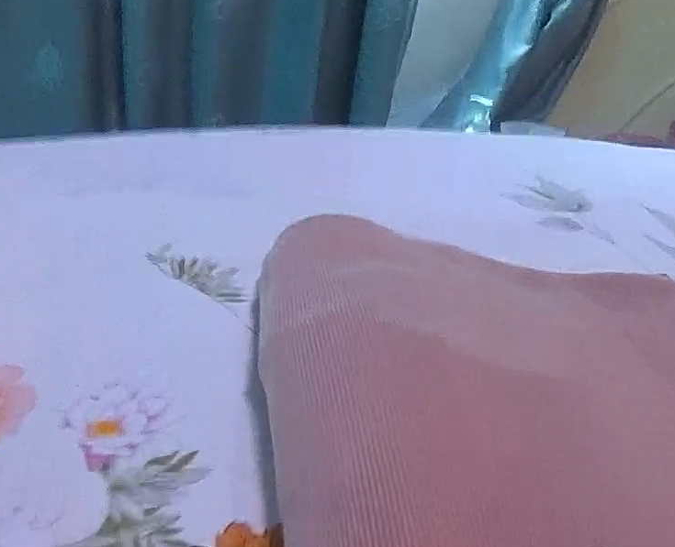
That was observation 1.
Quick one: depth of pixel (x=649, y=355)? 266 mm from the camera.
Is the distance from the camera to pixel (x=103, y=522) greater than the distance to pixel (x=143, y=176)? no
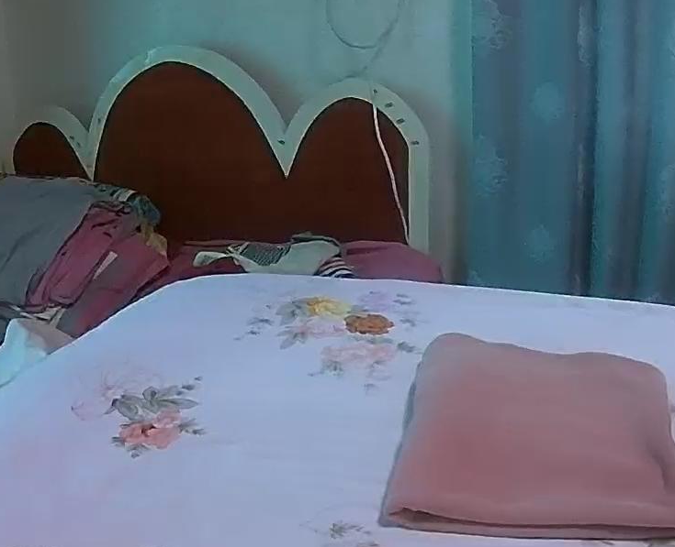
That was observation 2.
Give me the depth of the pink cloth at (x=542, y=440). It's about 551 mm away.
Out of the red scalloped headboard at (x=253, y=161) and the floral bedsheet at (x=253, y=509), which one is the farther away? The red scalloped headboard.
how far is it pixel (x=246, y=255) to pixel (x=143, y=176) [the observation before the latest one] 114 mm
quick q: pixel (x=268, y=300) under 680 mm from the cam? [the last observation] no
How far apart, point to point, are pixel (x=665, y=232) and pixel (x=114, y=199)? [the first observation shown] Around 353 mm, point to point.
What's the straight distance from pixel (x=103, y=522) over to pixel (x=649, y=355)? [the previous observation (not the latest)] Best guess: 225 mm.
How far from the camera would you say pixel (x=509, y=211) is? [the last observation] Around 1715 mm.
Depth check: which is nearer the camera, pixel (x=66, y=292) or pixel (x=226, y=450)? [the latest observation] Pixel (x=226, y=450) is the nearer one.
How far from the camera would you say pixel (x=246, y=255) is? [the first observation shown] Depth: 353 mm.
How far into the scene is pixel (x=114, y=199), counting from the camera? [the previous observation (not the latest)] Around 394 mm.
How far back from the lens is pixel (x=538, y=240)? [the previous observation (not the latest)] Depth: 392 mm.
